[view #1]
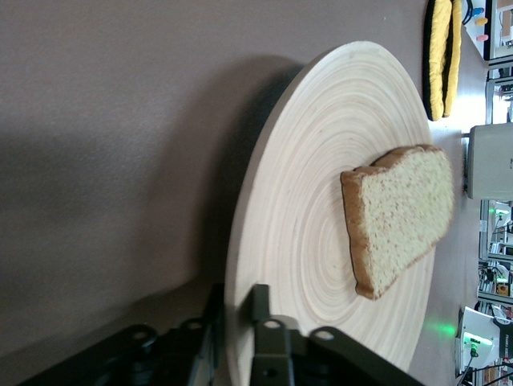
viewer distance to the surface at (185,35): 15.3 cm
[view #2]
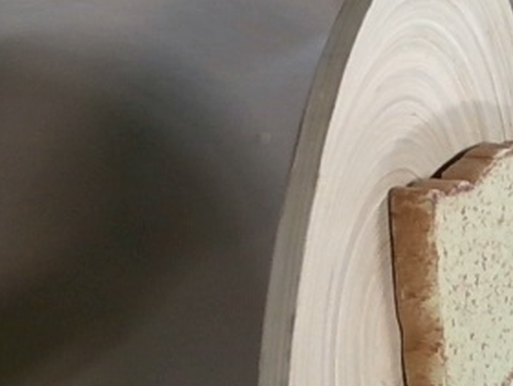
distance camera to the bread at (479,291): 28.2 cm
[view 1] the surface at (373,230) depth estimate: 25.4 cm
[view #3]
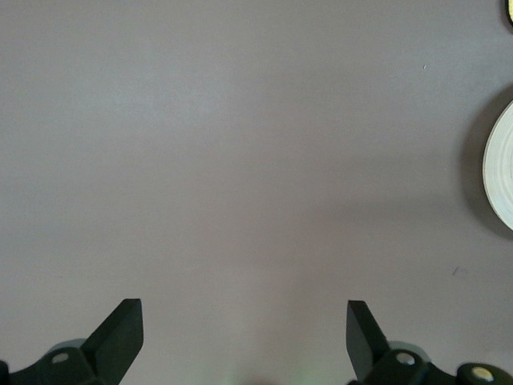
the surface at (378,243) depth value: 63.8 cm
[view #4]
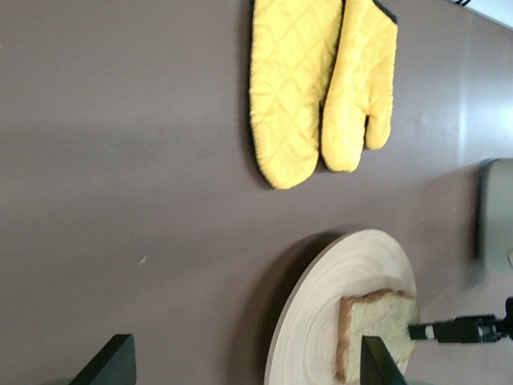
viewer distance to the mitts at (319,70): 42.8 cm
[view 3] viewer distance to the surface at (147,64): 60.1 cm
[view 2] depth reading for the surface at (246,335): 36.7 cm
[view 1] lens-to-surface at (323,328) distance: 11.4 cm
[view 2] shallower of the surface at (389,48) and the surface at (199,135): The surface at (389,48)
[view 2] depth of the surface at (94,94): 29.1 cm
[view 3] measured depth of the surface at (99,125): 62.7 cm
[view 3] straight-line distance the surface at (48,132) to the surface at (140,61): 21.6 cm
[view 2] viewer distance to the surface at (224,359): 35.3 cm
